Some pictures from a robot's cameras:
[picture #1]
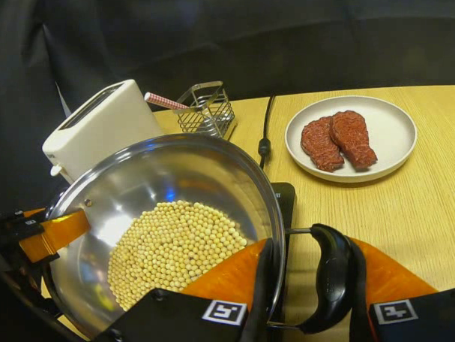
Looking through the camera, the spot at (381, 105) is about 34.9 cm away.
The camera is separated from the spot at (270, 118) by 47.3 cm.
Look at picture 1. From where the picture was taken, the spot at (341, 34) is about 39.1 cm away.
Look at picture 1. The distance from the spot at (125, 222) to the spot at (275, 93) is 47.3 cm.
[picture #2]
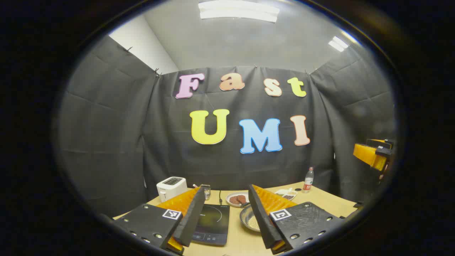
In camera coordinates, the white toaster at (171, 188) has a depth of 53.0 cm.
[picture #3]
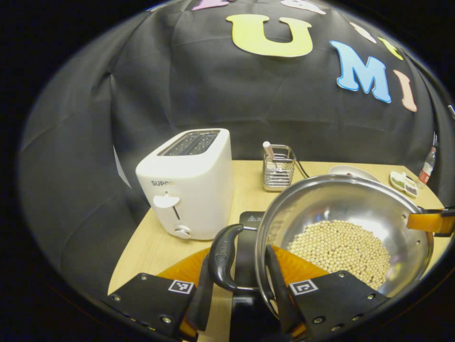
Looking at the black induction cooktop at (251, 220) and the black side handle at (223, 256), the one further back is the black induction cooktop.
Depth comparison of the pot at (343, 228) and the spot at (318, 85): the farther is the spot at (318, 85).
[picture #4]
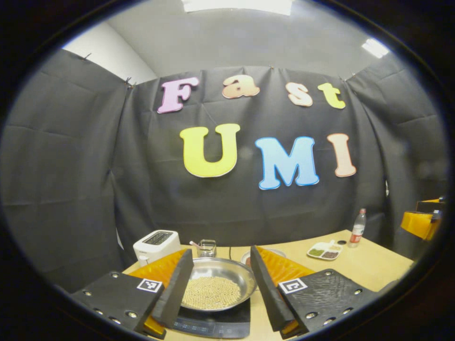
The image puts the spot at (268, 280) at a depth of 7.3 cm.
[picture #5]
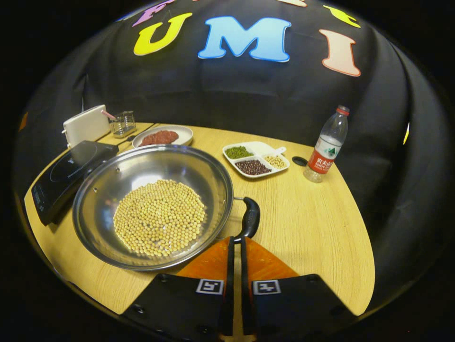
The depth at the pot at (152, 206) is 24.5 cm.
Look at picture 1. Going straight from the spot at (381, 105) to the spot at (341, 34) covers 20.9 cm.
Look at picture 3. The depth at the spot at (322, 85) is 41.1 cm.
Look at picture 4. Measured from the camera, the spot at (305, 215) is 80.9 cm away.
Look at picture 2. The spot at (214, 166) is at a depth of 93.7 cm.
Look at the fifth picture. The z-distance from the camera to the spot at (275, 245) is 21.2 cm.
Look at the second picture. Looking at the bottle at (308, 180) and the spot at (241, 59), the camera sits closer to the bottle at (308, 180).
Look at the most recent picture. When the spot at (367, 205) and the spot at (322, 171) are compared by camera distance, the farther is the spot at (367, 205).
